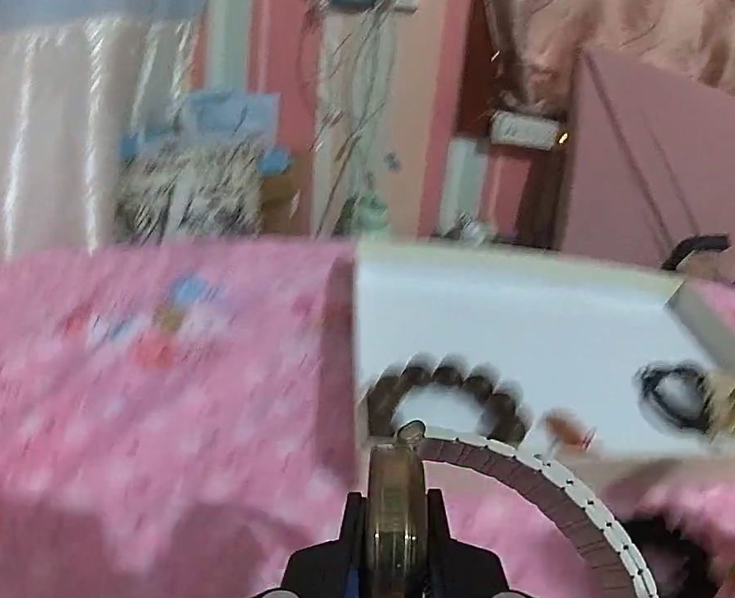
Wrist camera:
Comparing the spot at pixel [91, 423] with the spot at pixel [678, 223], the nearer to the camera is the spot at pixel [91, 423].
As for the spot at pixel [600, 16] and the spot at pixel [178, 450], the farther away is the spot at pixel [600, 16].
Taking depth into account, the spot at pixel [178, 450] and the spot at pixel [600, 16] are 113.7 centimeters apart.
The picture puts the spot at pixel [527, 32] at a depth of 92.8 centimeters.
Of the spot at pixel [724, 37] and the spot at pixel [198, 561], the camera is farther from the spot at pixel [724, 37].
